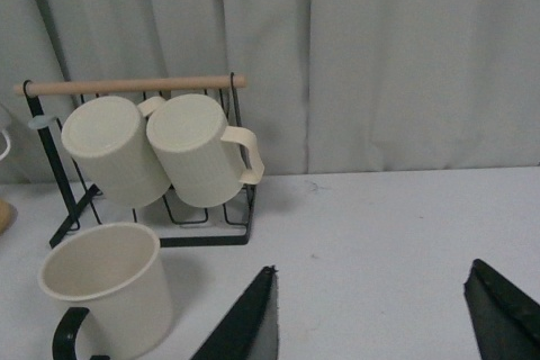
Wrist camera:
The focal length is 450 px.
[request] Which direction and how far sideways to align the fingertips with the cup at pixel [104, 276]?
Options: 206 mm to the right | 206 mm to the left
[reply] 206 mm to the left
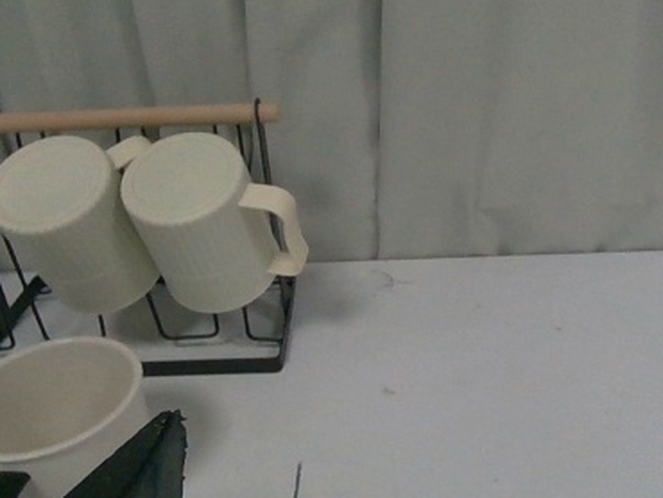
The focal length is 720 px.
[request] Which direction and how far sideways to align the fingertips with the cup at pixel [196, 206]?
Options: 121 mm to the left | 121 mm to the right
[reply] 121 mm to the left
